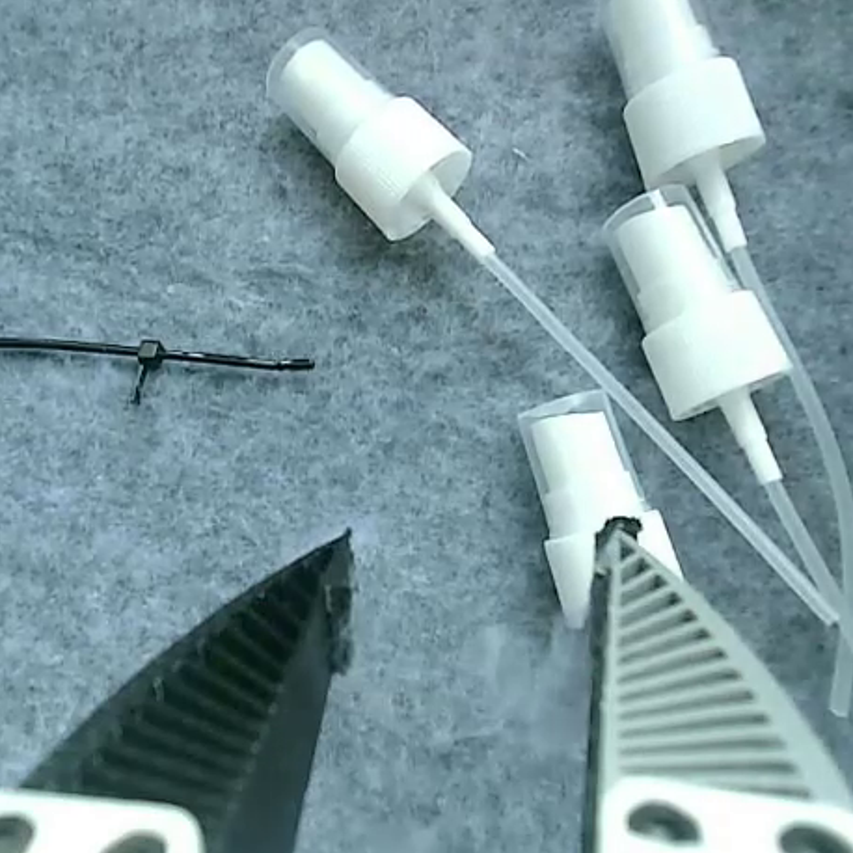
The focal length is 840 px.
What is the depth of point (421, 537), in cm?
16.9
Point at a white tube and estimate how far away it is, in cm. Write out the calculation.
Pixel: (498, 269)
Edges: (487, 255), (834, 619)
Size in the image = √((834 − 487)² + (619 − 255)²) = 503 px
True size ≈ 9.5 cm
Distance = focal length × true size ÷ size in the image = 840 × 9.5 ÷ 503 = 15.9 cm
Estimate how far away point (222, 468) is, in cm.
17.4
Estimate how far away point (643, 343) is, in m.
0.162
